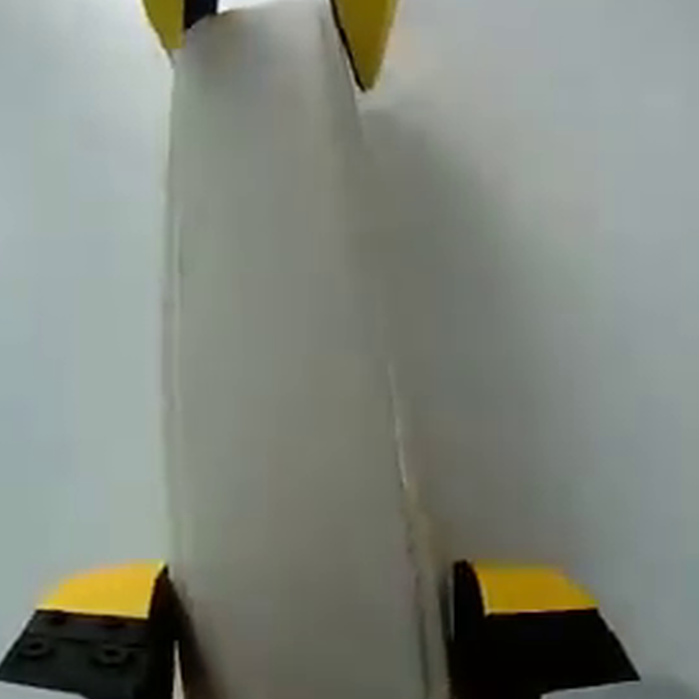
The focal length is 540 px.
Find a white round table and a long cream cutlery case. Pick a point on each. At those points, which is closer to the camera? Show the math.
White round table: pixel (687, 289), depth ≈ 14.1 cm
Long cream cutlery case: pixel (292, 394), depth ≈ 10.3 cm
Depths: 10.3 < 14.1
Closer to the camera: long cream cutlery case
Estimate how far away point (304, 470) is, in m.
0.097
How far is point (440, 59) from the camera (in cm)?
19.0
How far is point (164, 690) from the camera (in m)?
0.078
